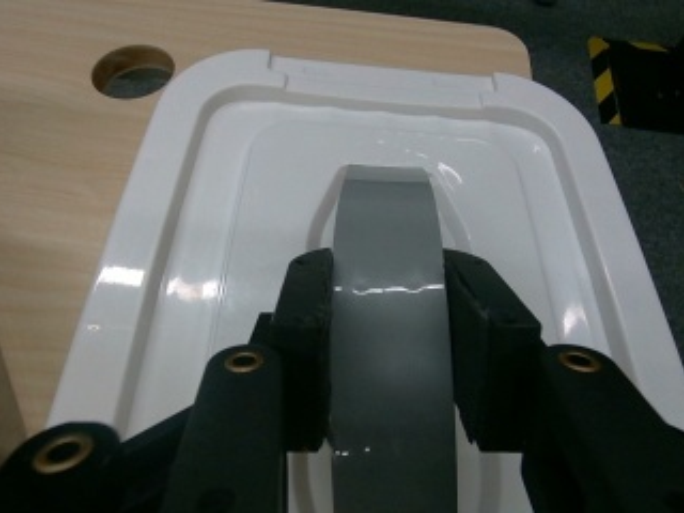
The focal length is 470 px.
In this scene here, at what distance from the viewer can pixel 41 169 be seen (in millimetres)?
245

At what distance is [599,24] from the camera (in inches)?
53.75

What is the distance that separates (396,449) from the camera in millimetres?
84

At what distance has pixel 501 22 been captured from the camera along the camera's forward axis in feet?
4.438

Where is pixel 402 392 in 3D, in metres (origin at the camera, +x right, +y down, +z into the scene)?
(0.011, 0.025, 0.087)

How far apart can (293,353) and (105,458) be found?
0.030 meters

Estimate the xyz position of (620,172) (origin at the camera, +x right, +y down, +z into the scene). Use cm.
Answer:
(65.9, -19.9, 108.6)

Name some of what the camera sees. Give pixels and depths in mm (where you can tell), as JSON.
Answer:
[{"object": "lid", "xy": [214, 246]}, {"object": "grey handle", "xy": [385, 321], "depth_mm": 92}]

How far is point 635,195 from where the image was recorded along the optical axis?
1051 millimetres

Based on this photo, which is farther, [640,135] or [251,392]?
[640,135]

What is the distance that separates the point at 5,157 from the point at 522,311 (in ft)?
0.914

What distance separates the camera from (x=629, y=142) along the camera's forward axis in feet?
3.717

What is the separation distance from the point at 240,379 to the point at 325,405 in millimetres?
20

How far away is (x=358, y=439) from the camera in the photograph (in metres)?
0.085

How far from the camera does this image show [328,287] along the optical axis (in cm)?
9.0

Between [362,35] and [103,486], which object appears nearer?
[103,486]

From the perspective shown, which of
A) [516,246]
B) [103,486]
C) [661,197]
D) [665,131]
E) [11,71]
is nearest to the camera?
[103,486]

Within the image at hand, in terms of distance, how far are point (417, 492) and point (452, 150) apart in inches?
7.35
